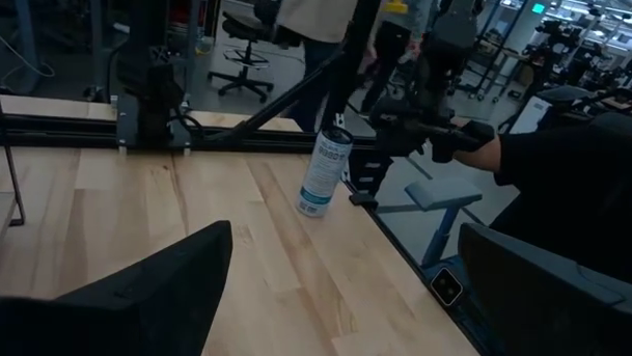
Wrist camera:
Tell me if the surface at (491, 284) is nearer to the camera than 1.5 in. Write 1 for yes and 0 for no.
0
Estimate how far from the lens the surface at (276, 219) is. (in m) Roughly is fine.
It's roughly 0.56 m from the lens.
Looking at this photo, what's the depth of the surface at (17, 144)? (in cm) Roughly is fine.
It's roughly 53 cm from the lens.
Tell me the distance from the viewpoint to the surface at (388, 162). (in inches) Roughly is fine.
Somewhere near 36 in.
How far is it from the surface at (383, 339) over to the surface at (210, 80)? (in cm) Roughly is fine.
It's about 336 cm.
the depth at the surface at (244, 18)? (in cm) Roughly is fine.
Its depth is about 330 cm.
